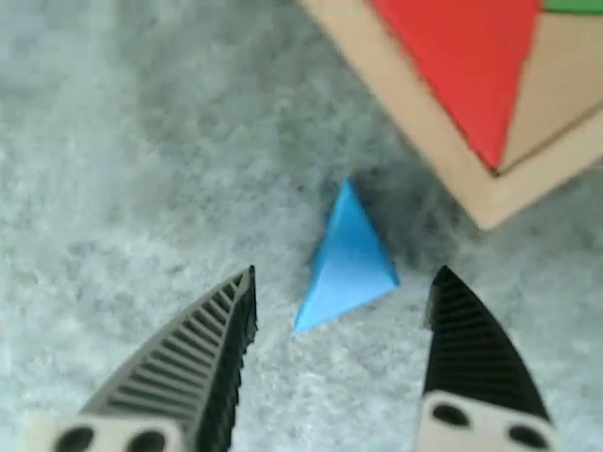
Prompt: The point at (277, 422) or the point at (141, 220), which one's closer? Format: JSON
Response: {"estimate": "point at (141, 220)"}

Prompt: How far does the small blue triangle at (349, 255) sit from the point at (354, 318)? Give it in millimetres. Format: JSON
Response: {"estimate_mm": 28}

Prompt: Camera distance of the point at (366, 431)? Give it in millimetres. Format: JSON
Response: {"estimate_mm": 149}

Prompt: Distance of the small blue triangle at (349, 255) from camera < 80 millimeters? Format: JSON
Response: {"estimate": false}

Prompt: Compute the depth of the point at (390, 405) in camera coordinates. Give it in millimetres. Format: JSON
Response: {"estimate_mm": 144}

